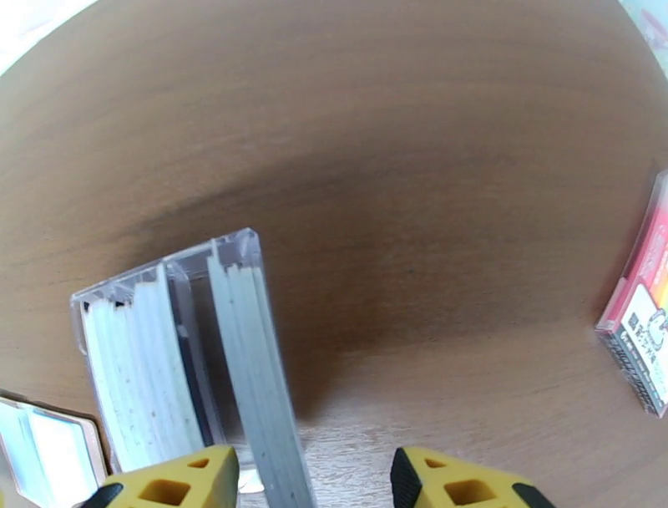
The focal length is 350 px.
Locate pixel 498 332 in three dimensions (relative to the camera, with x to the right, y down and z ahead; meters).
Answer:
(0.082, 0.027, 0.156)

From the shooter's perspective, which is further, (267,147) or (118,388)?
(267,147)

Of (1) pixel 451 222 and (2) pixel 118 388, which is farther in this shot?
(1) pixel 451 222

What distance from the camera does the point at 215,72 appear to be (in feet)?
0.57

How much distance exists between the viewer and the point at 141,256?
172 mm

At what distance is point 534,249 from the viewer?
0.16 meters

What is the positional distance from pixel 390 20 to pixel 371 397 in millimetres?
214

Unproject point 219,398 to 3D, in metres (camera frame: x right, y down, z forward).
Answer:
(-0.054, 0.060, 0.159)

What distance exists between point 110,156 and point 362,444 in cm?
22.1

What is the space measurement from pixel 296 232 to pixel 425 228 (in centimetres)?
6.1

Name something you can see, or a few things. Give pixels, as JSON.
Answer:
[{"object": "credit cards", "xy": [250, 351]}]

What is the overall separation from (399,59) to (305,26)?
2.46 inches

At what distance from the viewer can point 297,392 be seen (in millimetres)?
162

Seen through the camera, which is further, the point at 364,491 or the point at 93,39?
the point at 93,39

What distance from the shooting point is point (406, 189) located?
0.16m

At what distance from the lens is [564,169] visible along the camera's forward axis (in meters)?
0.16

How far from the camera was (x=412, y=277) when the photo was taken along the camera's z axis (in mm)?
160

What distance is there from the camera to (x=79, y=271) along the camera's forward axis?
0.576 feet
